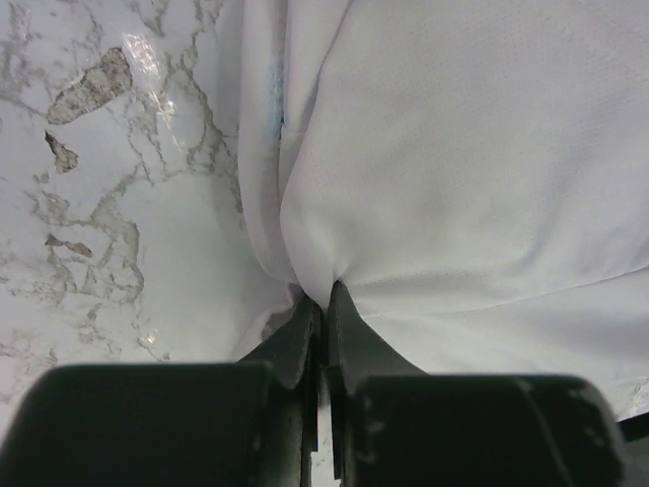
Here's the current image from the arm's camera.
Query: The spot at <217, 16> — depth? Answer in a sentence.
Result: From the look of it, the spot at <217, 16> is 3.8 inches from the camera.
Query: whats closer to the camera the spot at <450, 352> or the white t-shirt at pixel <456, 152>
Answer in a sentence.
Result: The spot at <450, 352> and the white t-shirt at pixel <456, 152> differ in depth, and the closer of them is the white t-shirt at pixel <456, 152>.
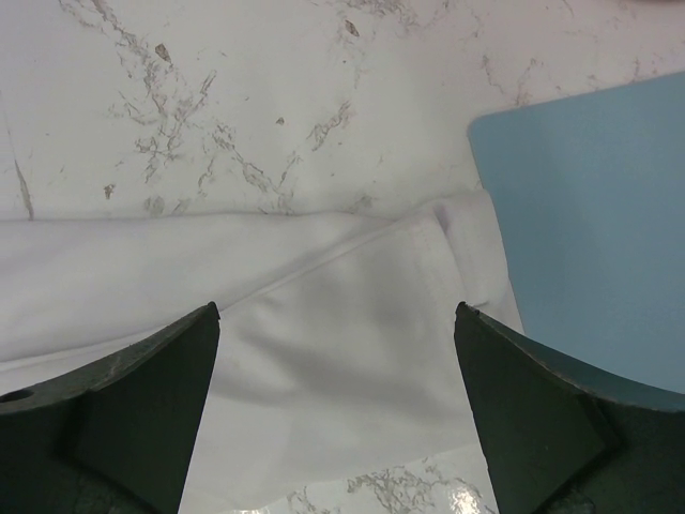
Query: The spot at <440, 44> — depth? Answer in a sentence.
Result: From the look of it, the spot at <440, 44> is 10.8 inches from the camera.
